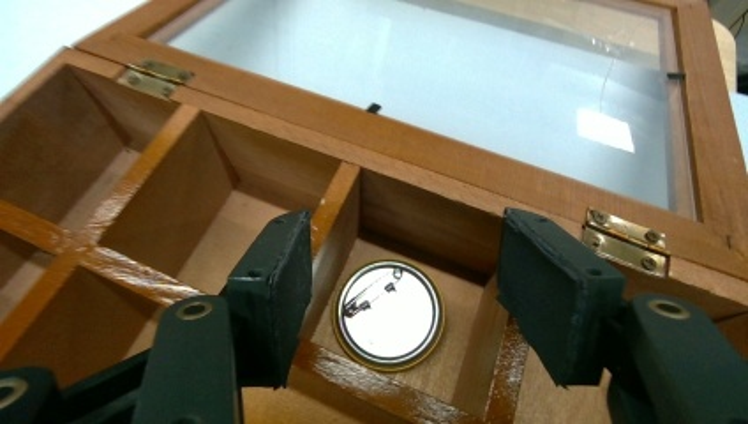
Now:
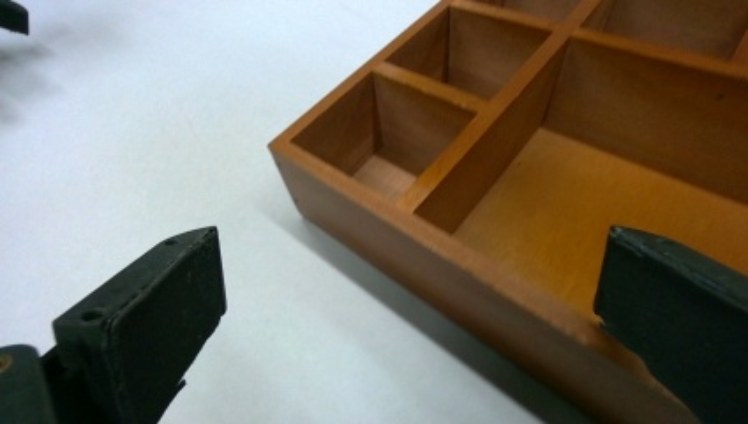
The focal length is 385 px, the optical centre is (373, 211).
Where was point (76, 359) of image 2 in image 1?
on the gripper
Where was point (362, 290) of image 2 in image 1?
out of view
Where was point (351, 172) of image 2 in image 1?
out of view
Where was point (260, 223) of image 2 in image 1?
out of view
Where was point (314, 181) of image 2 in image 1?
out of view
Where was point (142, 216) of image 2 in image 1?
out of view
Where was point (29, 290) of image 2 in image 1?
out of view
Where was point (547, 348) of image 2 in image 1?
on the gripper
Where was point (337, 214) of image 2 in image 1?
out of view
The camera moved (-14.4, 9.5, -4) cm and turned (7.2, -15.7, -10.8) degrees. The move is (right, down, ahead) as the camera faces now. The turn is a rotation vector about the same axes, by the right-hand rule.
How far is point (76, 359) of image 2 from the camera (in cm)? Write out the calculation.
Match in image 1: it moves with the camera, so can't triangulate
Depth ≈ 5.5 cm
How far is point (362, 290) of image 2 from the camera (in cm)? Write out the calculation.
Match in image 1: out of view, so can't triangulate
Depth ≈ 16.9 cm
